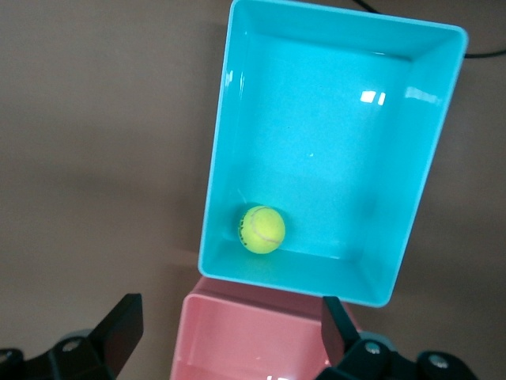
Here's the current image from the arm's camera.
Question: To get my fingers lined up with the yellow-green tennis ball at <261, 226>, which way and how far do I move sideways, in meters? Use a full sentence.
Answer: Taken left-right from the claw, the yellow-green tennis ball at <261, 226> is located 0.021 m right.

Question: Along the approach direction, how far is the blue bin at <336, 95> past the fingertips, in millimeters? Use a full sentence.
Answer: Projected onto the approach axis, the distance from the fingertips to the blue bin at <336, 95> comes to 270 mm.

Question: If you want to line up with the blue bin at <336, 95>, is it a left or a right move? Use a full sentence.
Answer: For alignment with the blue bin at <336, 95>, the direction of travel is right.

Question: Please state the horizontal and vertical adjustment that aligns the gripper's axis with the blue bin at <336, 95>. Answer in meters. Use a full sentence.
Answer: To line the gripper up with the blue bin at <336, 95> in its own frame, it should move 0.124 m right and 0.160 m up.

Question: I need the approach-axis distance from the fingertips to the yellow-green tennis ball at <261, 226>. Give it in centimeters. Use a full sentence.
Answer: The yellow-green tennis ball at <261, 226> lies ahead of the gripper tips, along the gripper axis, by 24.3 cm.

